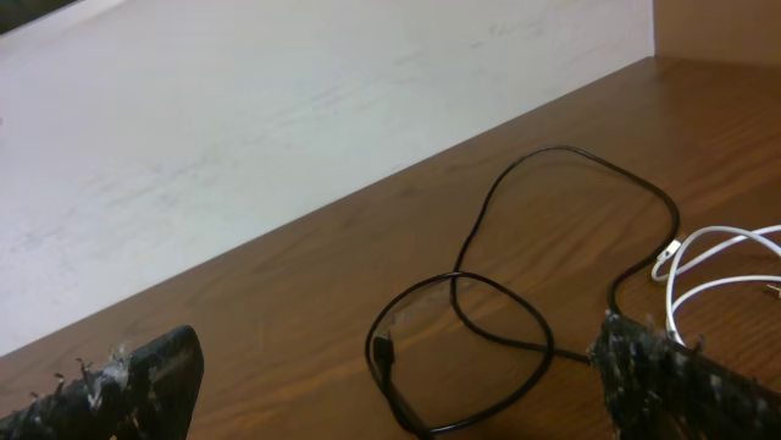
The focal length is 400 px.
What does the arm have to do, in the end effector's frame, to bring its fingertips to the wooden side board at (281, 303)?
122 mm left, then 202 mm down, then 295 mm forward
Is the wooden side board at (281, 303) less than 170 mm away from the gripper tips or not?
No
